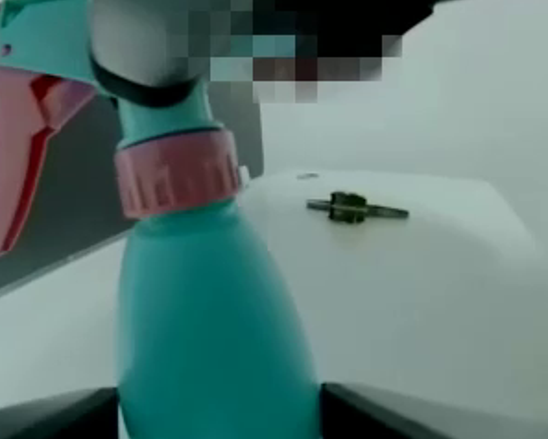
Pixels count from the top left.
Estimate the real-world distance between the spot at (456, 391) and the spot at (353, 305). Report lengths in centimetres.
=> 11.2 centimetres
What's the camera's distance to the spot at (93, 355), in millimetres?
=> 179 millimetres
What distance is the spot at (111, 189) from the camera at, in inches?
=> 15.0 inches
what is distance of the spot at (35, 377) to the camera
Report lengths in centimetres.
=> 14.6 centimetres
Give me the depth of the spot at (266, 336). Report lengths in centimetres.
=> 6.5 centimetres
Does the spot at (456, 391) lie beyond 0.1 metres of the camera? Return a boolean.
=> True
